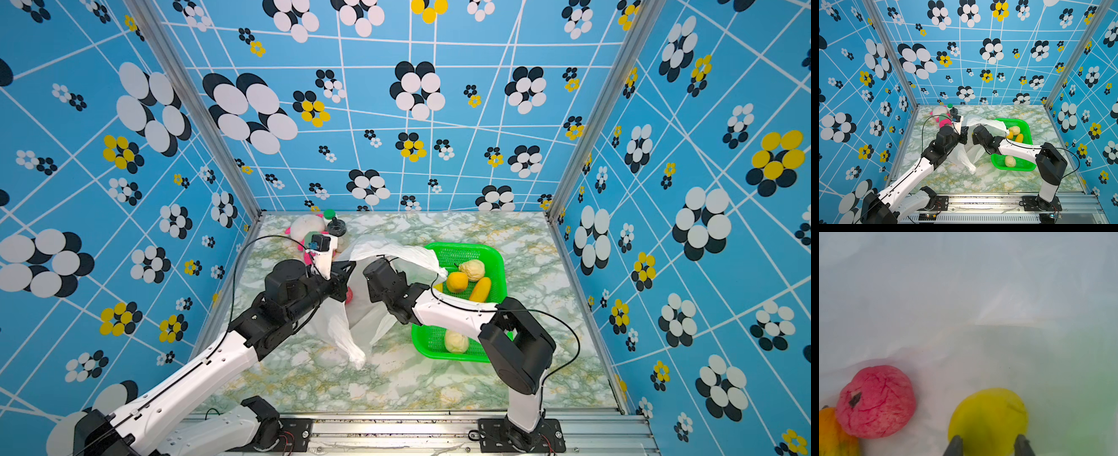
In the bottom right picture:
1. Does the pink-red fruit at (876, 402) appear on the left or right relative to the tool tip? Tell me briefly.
Left, that's it.
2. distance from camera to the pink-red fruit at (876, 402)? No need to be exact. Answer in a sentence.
That's 0.17m.
